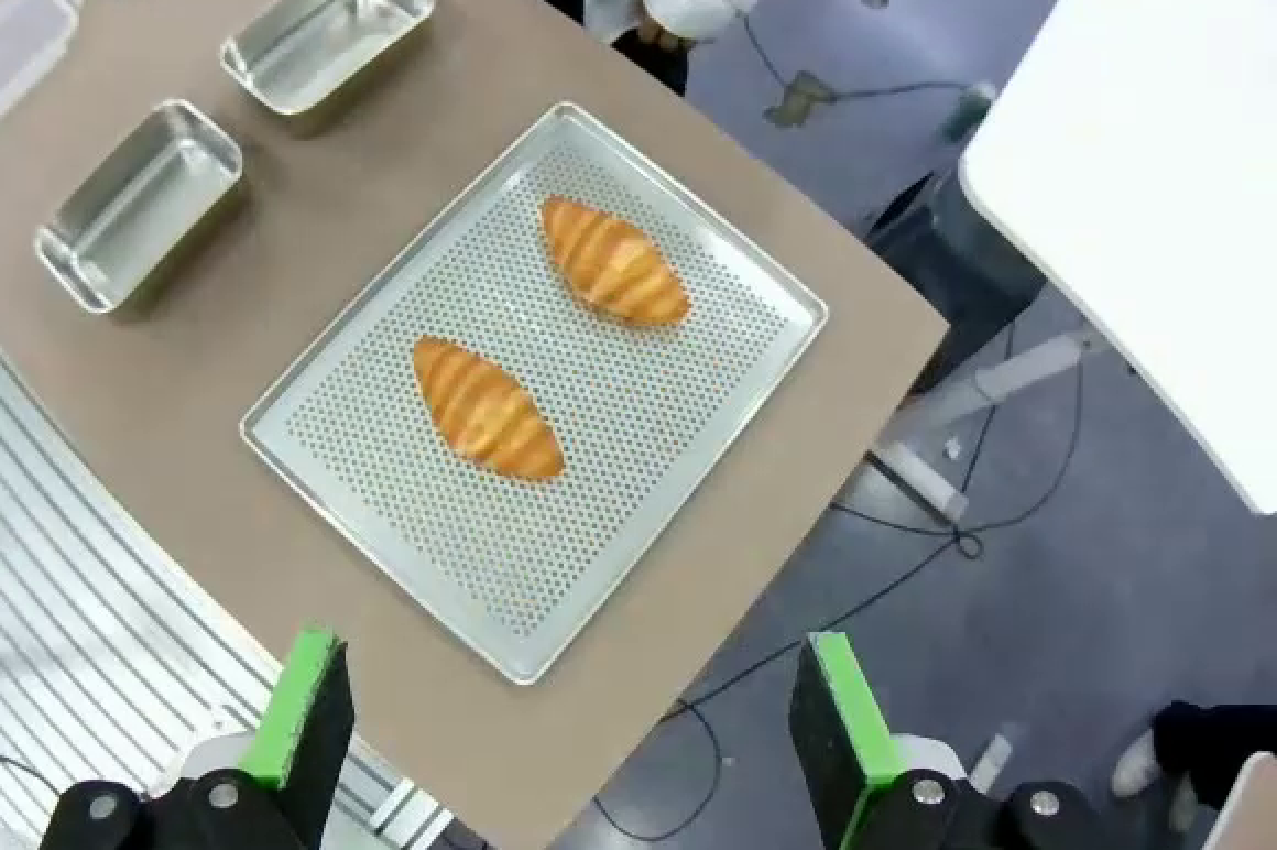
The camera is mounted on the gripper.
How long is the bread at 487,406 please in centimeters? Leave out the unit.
14.5
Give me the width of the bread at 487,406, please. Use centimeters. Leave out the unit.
7.1
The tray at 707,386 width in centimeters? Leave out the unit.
40.9
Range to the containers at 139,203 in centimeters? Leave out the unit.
63.9
